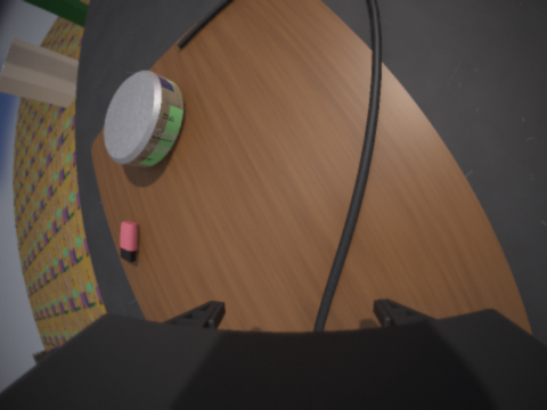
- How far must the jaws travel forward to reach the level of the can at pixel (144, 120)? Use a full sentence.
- For the fingertips to be even with the can at pixel (144, 120), the arm must advance 7.7 centimeters.
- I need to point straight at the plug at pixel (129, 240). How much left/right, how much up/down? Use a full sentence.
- The lateral and vertical move bringing the gripper in line with the plug at pixel (129, 240) is 15.8 centimeters to the left and 0.2 centimeters up.
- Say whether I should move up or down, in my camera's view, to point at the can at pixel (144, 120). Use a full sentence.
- To point right at the can at pixel (144, 120), the image-frame shift for the gripper is up.
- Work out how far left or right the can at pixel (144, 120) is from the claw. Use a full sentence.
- To be in line with the can at pixel (144, 120), the fingertips should slide 12.0 centimeters to the left.
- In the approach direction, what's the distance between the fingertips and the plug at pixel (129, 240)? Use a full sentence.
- Moving straight along its axis, the tool tip reaches the level of the plug at pixel (129, 240) after 10.4 centimeters.
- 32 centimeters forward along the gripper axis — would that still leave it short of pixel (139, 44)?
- No.
